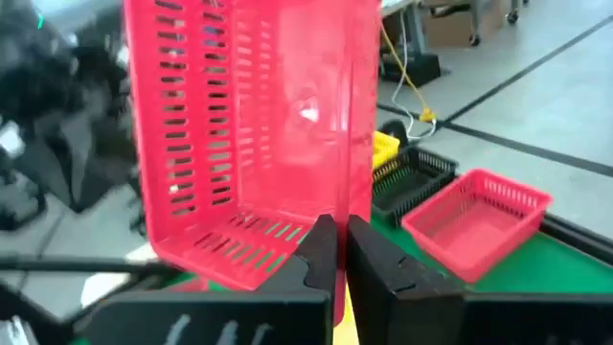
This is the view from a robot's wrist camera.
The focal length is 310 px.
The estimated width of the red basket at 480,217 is 14.4 cm.
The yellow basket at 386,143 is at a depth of 59.5 cm.
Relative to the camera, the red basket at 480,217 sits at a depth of 43.5 cm.
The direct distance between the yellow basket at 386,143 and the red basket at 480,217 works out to 22.0 cm.
